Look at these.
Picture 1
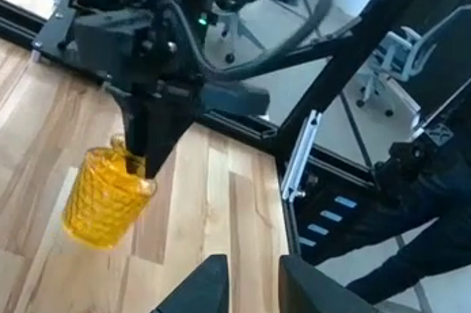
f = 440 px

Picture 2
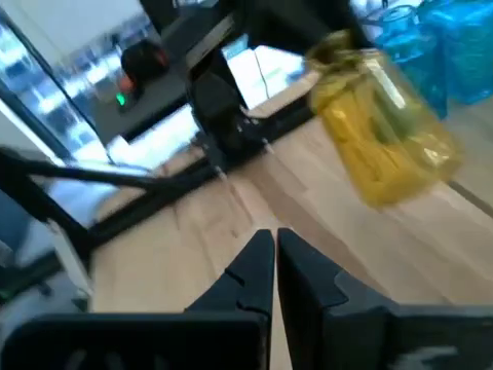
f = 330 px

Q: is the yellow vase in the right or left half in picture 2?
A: right
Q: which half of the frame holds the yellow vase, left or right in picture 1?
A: left
